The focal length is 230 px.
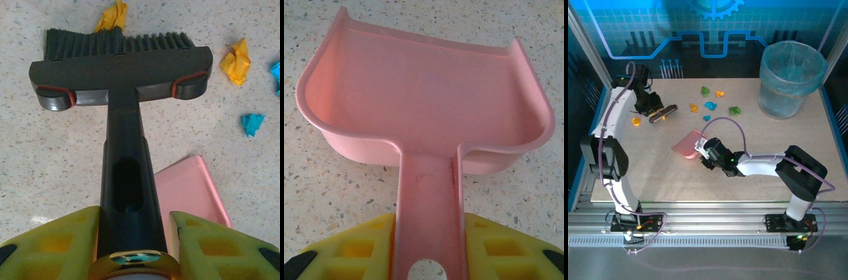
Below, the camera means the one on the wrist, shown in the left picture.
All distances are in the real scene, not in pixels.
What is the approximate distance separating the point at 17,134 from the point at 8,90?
46 millimetres

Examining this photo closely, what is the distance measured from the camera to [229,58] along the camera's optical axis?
11.03 inches

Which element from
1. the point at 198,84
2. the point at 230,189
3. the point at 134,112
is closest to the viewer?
the point at 134,112

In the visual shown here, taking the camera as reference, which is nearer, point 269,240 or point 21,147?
point 21,147

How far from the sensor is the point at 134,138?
0.112 meters

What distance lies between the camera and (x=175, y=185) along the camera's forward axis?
0.309 m

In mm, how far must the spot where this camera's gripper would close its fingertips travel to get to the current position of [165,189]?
219

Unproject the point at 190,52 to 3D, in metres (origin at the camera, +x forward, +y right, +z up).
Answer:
(0.169, 0.037, 0.065)

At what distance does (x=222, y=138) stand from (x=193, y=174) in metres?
0.063

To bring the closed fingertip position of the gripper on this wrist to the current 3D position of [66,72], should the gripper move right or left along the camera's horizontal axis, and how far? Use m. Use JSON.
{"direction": "left", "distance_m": 0.050}

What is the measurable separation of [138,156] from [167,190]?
21.7 cm

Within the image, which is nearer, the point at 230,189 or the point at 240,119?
the point at 240,119

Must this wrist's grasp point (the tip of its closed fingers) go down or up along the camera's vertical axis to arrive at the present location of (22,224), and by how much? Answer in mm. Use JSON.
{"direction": "down", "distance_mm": 64}

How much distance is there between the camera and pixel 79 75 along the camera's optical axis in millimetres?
156

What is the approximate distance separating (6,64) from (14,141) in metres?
0.079

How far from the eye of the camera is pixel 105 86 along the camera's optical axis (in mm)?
149

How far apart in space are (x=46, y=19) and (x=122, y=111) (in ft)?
0.534

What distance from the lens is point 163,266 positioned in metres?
0.069

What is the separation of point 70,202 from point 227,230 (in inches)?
9.10

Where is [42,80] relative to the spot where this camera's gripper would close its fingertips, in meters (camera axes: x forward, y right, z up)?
(0.059, -0.065, 0.074)

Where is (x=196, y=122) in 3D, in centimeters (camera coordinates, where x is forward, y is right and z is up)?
(29.7, 7.3, 2.3)

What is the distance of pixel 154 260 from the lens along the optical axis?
0.224ft

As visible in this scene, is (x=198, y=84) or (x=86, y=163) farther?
(x=86, y=163)

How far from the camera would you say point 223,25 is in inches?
10.97

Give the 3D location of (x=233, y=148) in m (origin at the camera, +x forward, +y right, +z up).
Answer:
(0.325, 0.133, -0.012)

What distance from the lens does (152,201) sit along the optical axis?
8.9 centimetres

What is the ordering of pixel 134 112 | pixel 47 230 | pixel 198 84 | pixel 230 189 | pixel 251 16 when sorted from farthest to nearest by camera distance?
pixel 230 189 > pixel 251 16 > pixel 198 84 > pixel 134 112 > pixel 47 230
